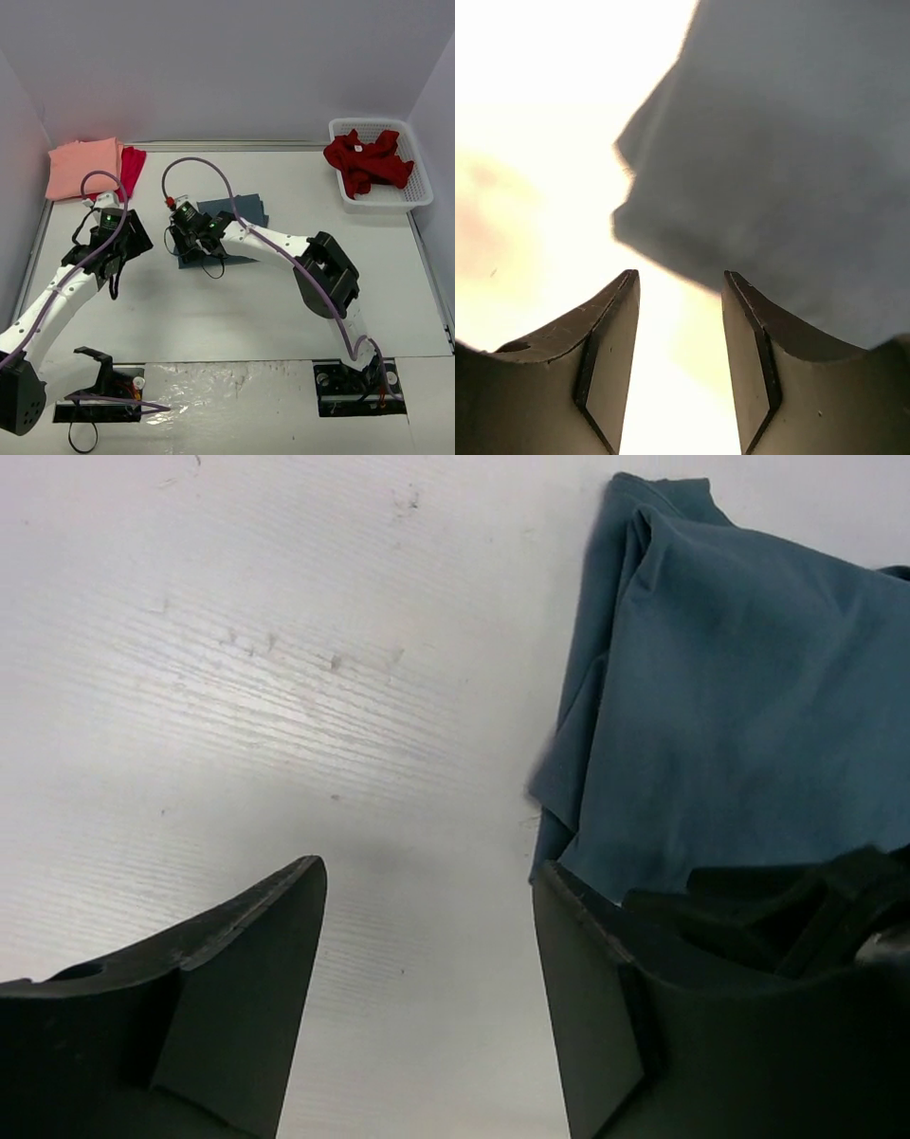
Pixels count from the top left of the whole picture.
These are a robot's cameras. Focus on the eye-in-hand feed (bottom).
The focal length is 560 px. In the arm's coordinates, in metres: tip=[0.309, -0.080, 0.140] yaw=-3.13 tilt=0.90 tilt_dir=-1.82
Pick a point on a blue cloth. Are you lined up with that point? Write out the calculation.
Blue cloth: at (740, 712)
Where the gripper would land if it went straight down: (357, 834)
Error right in the image ≈ 0.196 m
Error up in the image ≈ 0.065 m
Image right, in the arm's axes = (cos(yaw), sin(yaw)) = (cos(-3.13), sin(-3.13)) = (-1.000, -0.012)
Image up, in the arm's axes = (-sin(yaw), cos(yaw)) = (0.012, -1.000)
Move = error right * image right + error up * image up = 0.196 * (-1.000, -0.012) + 0.065 * (0.012, -1.000) = (-0.195, -0.067) m
New position = tip + move = (0.309, -0.080) + (-0.195, -0.067) = (0.114, -0.147) m
Length of the move = sqrt((-0.195)^2 + (-0.067)^2) = 0.206 m
Lined up (within 0.02 m)? 0.206 >= 0.02, so no
